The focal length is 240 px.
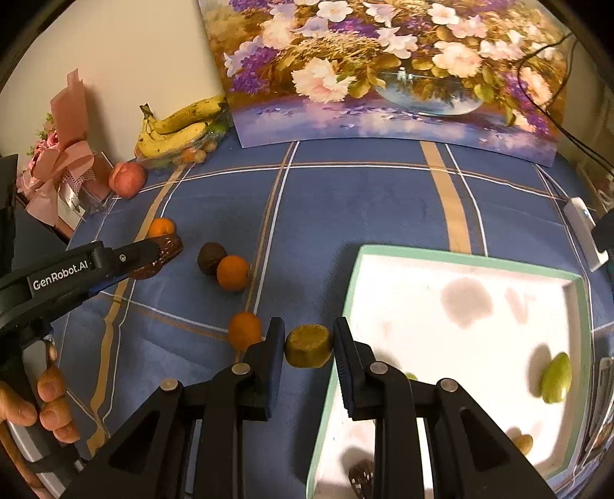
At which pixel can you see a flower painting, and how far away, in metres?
(383,69), 0.224 metres

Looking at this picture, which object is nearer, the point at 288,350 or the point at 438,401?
the point at 438,401

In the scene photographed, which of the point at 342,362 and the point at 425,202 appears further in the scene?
the point at 425,202

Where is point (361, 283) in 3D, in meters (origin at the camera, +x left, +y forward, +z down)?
(-0.051, 0.212, 0.018)

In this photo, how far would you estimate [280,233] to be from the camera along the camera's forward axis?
0.842ft

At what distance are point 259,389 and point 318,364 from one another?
0.155 feet

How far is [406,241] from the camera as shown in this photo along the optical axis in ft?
0.726

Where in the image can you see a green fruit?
(556,378)

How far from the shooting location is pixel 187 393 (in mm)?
65

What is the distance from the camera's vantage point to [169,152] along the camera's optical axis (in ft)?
1.110

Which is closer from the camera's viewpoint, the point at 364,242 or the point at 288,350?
the point at 288,350

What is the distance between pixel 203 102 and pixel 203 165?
0.116m

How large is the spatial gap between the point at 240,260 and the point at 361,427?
0.188m

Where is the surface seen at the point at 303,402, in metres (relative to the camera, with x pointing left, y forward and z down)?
(0.002, 0.176, 0.118)

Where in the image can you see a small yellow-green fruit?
(308, 346)

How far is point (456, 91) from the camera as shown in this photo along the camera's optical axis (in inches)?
8.44

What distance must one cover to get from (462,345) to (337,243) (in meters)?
0.159

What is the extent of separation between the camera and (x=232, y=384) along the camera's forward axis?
0.226 ft

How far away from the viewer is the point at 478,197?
8.91 inches

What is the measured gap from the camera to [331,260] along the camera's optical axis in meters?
0.231
